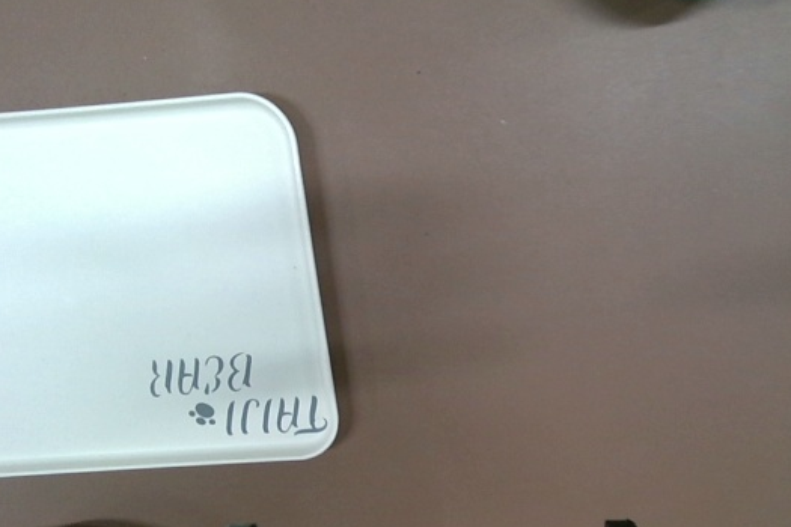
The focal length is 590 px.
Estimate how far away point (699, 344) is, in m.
0.425
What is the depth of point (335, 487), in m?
0.468
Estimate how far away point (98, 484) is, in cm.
47.3
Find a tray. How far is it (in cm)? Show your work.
Position in the image: (155, 324)
Edge pixels: (142, 103), (163, 465)
Size in pixels = √((163 − 142)² + (465 − 103)²) = 363 px
Actual size ≈ 27.3 cm
Distance = focal length × actual size / size in pixels = 590 × 27.3 / 363 = 44.4 cm
